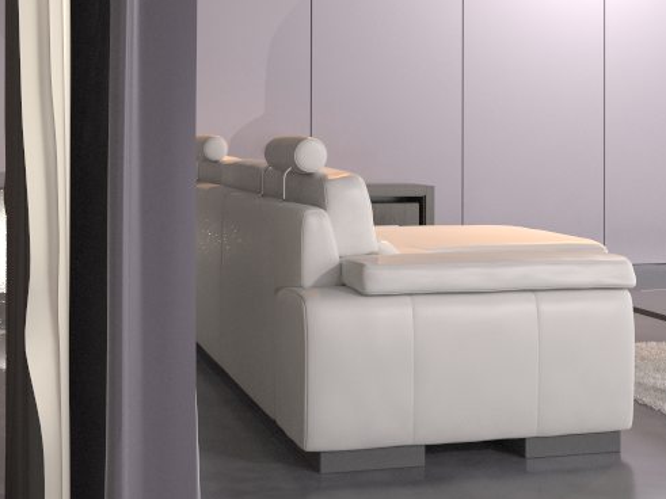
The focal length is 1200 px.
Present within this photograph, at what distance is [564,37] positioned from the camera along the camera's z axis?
7765 mm

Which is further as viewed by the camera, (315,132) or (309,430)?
(315,132)

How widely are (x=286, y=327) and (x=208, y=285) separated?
1.18 meters

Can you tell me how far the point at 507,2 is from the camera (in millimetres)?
7634

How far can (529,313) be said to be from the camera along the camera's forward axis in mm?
3216

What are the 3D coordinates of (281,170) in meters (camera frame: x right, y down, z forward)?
(-0.16, -0.24, 3.68)

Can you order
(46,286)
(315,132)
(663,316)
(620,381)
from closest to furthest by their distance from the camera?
(46,286), (620,381), (663,316), (315,132)

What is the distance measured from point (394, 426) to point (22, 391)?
191 cm

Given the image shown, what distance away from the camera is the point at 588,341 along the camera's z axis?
128 inches

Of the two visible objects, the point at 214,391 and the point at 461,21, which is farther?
the point at 461,21

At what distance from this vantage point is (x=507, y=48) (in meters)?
7.66

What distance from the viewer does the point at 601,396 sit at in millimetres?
3290

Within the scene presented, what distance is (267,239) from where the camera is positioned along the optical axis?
11.2ft

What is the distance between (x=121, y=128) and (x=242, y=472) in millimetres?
1910

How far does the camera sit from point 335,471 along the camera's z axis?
3.14 metres

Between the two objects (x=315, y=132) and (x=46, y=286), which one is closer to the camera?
(x=46, y=286)

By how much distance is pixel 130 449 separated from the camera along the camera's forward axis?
1.42 m

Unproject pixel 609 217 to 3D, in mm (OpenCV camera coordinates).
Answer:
(1825, -214, 7971)

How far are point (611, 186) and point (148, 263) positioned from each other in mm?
6872

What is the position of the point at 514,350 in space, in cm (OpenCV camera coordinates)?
(48, 26, 320)

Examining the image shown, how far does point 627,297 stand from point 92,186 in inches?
76.5

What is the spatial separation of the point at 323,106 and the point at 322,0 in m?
0.65

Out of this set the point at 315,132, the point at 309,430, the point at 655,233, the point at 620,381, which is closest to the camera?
the point at 309,430
